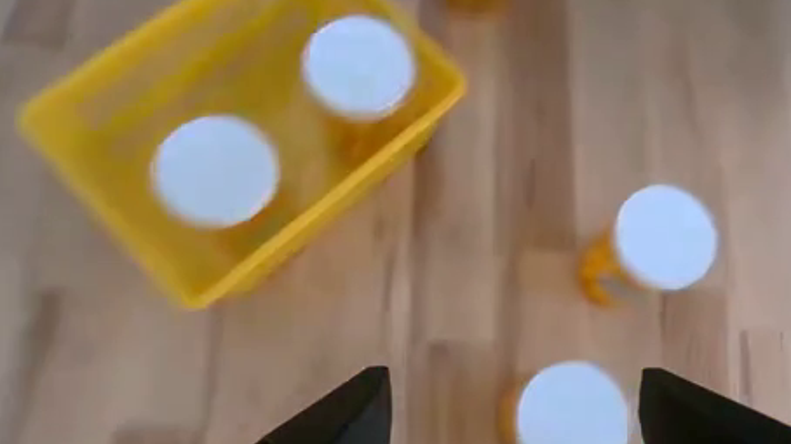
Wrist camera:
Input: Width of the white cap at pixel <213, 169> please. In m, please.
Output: About 0.045m across.
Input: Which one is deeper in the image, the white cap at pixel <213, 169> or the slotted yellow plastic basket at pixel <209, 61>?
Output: The slotted yellow plastic basket, it's more distant.
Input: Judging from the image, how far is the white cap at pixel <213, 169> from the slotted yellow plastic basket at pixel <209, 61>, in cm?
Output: Around 9.5cm, point to point.
